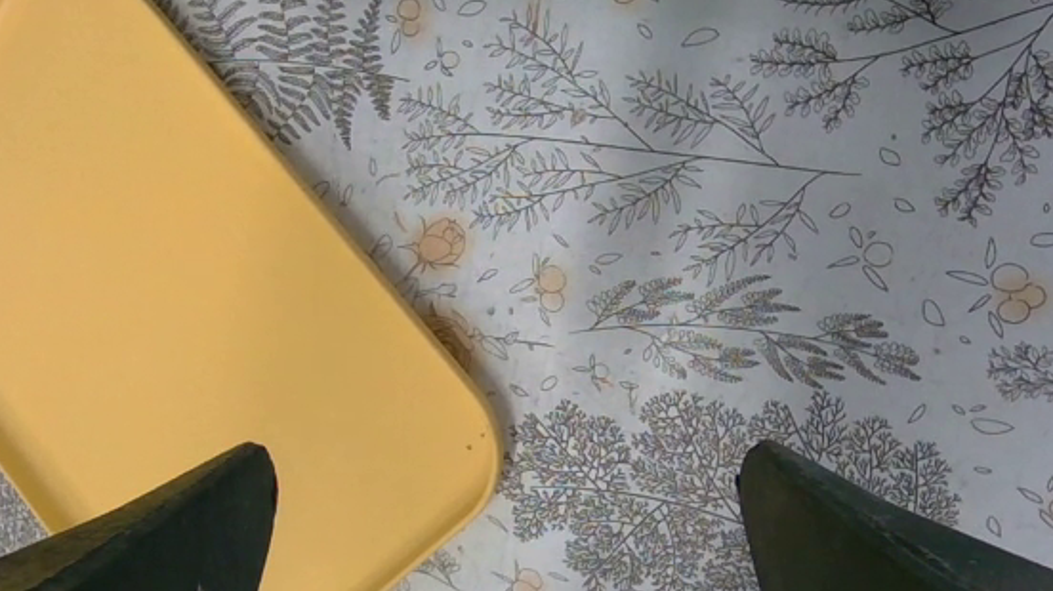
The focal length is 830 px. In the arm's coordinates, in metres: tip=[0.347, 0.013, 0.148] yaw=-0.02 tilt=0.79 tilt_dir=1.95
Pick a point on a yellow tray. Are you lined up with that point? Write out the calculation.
Yellow tray: at (147, 313)
Spot straight below the gripper: (664, 348)
Gap right in the image ≈ -0.225 m
Gap up in the image ≈ 0.005 m
Image right, in the arm's axes = (cos(yaw), sin(yaw)) = (cos(-0.02), sin(-0.02)) = (1.000, -0.020)
Image up, in the arm's axes = (-sin(yaw), cos(yaw)) = (0.020, 1.000)
Move = gap right · image right + gap up · image up = -0.225 · (1.000, -0.020) + 0.005 · (0.020, 1.000) = (-0.225, 0.010) m
Target = tip + move = (0.347, 0.013) + (-0.225, 0.010) = (0.122, 0.023) m
Distance to move = √((-0.225)² + 0.010²) = 0.225 m
Lined up (within 0.02 m)? 0.225 ≥ 0.02, so no
